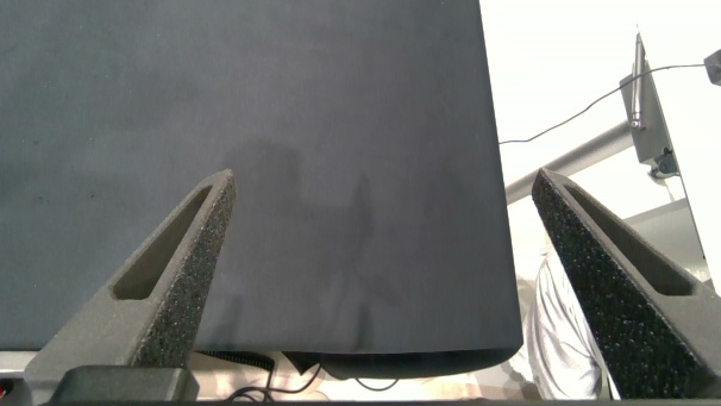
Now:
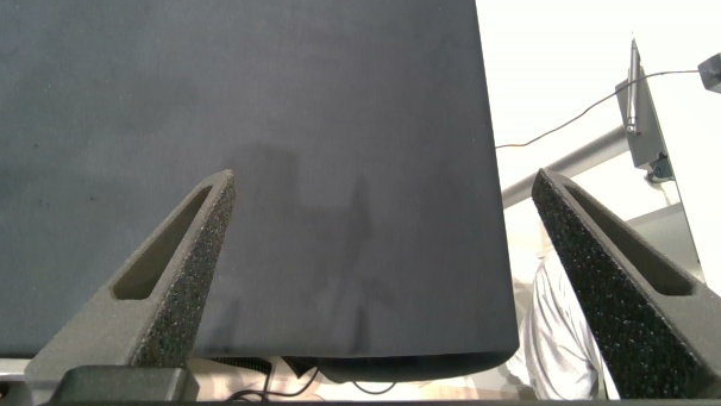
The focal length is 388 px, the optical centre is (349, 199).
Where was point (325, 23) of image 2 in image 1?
[326, 18]
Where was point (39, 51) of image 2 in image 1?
[39, 47]
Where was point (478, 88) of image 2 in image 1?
[482, 83]
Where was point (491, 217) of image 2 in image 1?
[495, 213]
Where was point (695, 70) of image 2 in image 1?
[701, 64]
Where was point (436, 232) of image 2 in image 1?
[438, 229]
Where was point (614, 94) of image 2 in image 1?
[618, 89]
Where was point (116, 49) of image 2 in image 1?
[115, 45]
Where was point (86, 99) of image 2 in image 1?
[86, 95]
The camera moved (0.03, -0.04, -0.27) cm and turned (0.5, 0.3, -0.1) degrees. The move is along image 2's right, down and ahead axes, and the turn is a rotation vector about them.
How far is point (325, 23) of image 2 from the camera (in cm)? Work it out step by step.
Match in image 1: (326, 18)
Lens distortion: small
Without the rotation = (326, 18) rotated by (-0.5, -0.3, 0.1) degrees = (324, 22)
Parallax in x = 324 − 325 = -1 px, too small to triangulate
Depth by eye ≈ 40.5 cm
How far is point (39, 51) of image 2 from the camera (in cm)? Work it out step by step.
Match in image 1: (39, 47)
Lens distortion: small
Without the rotation = (39, 47) rotated by (-0.5, -0.3, 0.1) degrees = (37, 50)
Parallax in x = 37 − 39 = -2 px, too small to triangulate
Depth by eye ≈ 31.6 cm
